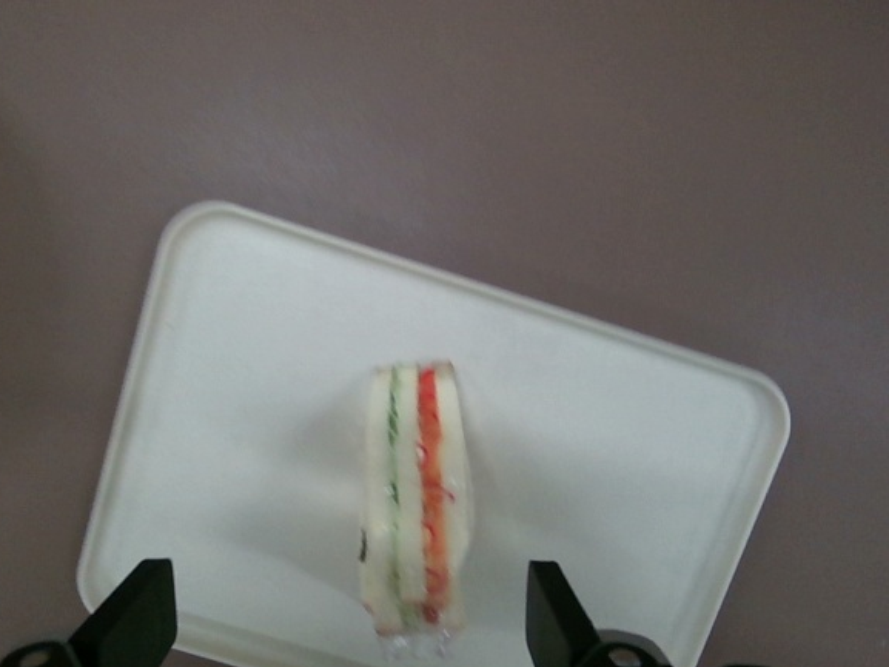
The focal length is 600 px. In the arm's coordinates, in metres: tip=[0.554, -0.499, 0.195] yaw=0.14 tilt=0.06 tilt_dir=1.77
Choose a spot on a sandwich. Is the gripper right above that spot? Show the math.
Sandwich: at (416, 493)
Going straight down, the gripper lands at: (377, 444)
Offset right in the image: about 0.021 m
Offset up in the image: about -0.019 m
Image right, in the arm's axes = (cos(yaw), sin(yaw)) = (cos(0.14), sin(0.14)) = (0.990, 0.140)
Image up, in the arm's axes = (-sin(yaw), cos(yaw)) = (-0.140, 0.990)
Move = offset right * image right + offset up * image up = 0.021 * (0.990, 0.140) + (-0.019) * (-0.140, 0.990) = (0.023, -0.016) m
New position = tip + move = (0.554, -0.499) + (0.023, -0.016) = (0.577, -0.515) m
Distance to move = sqrt(0.023^2 + (-0.016)^2) = 0.028 m
Lined up (within 0.02 m)? 0.028 >= 0.02, so no
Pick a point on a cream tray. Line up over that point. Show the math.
Cream tray: at (597, 432)
Going straight down, the gripper lands at: (377, 444)
Offset right in the image: about 0.130 m
Offset up in the image: about -0.001 m
Image right, in the arm's axes = (cos(yaw), sin(yaw)) = (cos(0.14), sin(0.14)) = (0.990, 0.140)
Image up, in the arm's axes = (-sin(yaw), cos(yaw)) = (-0.140, 0.990)
Move = offset right * image right + offset up * image up = 0.130 * (0.990, 0.140) + (-0.001) * (-0.140, 0.990) = (0.129, 0.017) m
New position = tip + move = (0.554, -0.499) + (0.129, 0.017) = (0.683, -0.482) m
Distance to move = sqrt(0.129^2 + 0.017^2) = 0.130 m
Lined up to begin with (within 0.02 m)? 0.130 >= 0.02, so no
